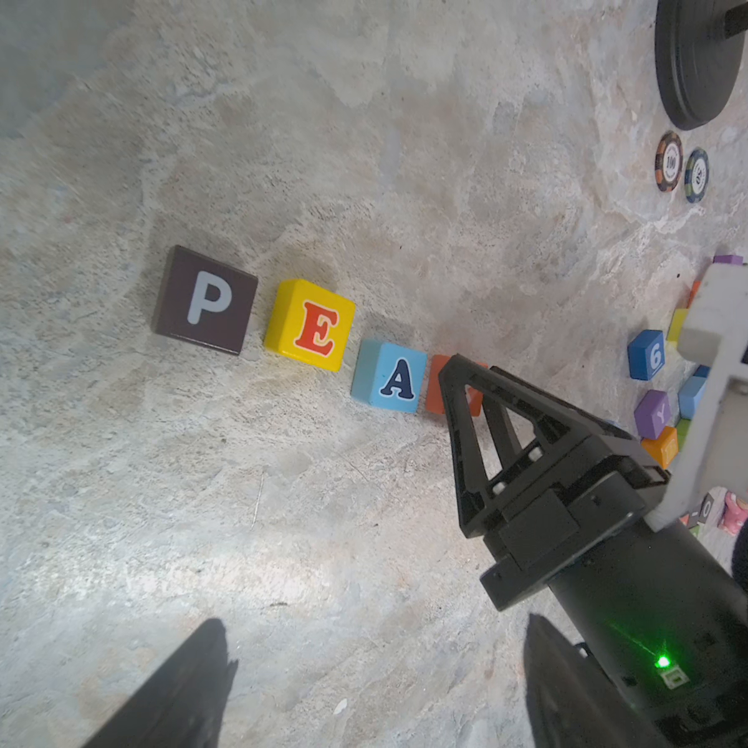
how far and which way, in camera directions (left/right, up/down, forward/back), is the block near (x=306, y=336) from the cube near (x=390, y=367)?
0.034 metres to the left; 0.010 metres up; 0.028 metres back
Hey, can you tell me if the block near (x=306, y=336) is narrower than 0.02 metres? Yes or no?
no
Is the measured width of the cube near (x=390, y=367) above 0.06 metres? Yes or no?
no
